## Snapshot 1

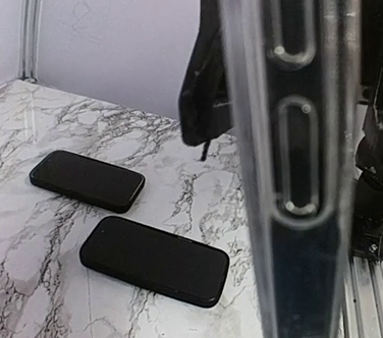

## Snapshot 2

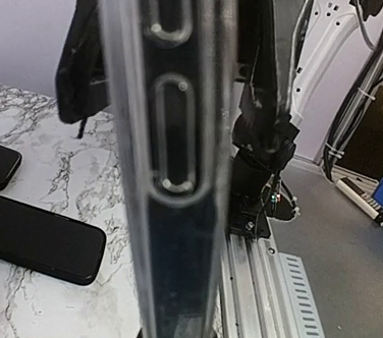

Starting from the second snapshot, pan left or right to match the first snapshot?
left

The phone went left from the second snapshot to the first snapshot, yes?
no

